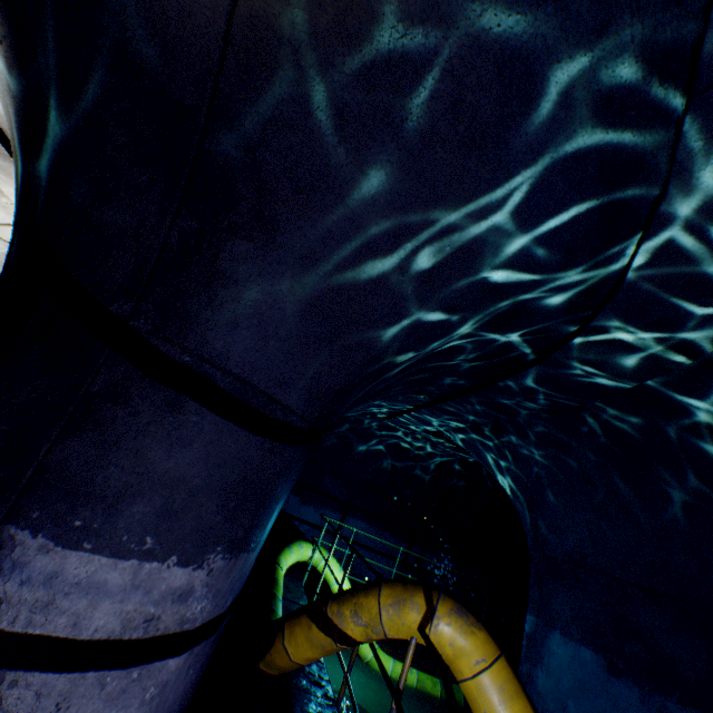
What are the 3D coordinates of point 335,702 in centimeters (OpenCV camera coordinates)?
(-21, 353, 364)

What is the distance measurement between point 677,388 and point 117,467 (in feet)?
13.9

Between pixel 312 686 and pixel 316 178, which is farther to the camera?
pixel 312 686

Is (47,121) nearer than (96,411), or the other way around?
(96,411)

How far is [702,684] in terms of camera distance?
3506mm

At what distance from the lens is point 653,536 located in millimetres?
4211

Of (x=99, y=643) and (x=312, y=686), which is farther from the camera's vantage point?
(x=312, y=686)

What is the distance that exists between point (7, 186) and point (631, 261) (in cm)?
698

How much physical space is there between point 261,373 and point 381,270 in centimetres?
90

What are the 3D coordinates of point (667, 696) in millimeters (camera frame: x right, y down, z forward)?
(3260, 3563, 3732)

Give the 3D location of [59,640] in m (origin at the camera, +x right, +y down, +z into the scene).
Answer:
(-1.26, 1.20, 1.51)

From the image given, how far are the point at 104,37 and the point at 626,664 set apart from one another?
7.10m

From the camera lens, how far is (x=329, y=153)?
5.37ft

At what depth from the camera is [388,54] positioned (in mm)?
1435

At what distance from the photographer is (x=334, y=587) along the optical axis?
7.21m

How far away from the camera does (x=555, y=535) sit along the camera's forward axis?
570cm

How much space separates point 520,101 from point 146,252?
5.99 feet

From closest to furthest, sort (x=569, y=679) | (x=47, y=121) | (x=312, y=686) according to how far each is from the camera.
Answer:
(x=47, y=121) < (x=312, y=686) < (x=569, y=679)

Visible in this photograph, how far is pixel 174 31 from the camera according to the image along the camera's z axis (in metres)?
1.46

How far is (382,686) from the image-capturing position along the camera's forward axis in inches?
262

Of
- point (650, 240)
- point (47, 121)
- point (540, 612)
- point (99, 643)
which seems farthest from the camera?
point (540, 612)

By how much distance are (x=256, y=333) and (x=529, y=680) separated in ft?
22.1

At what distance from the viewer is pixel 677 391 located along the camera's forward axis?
3.17m
